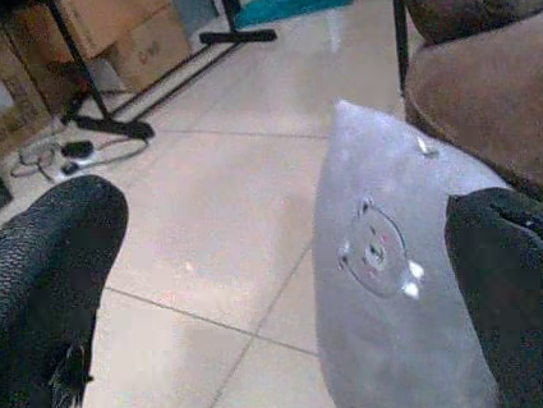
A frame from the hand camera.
The range from the camera to point (367, 351) is 48.4 cm.
The range from the camera to point (535, 298) is 7.6 cm.
The range from the camera to point (77, 372) is 7.7 cm.
